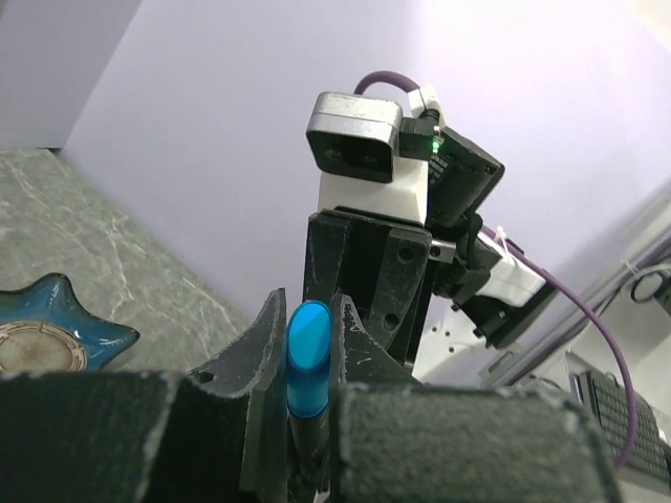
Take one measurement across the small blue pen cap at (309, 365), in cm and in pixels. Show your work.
Physical size ≈ 3.7 cm
Edge pixels: (309, 302), (309, 417)
Size in the image = 417 − 302 = 115 px
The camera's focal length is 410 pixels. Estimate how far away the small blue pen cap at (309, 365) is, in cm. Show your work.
Distance = focal length × physical size / size in the image = 410 × 3.7 / 115 = 13.2 cm
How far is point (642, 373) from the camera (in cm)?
85.3
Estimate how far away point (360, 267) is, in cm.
21.7
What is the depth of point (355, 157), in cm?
19.7
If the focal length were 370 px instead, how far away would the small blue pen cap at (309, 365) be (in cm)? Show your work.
Distance = focal length × physical size / size in the image = 370 × 3.7 / 115 = 11.9 cm
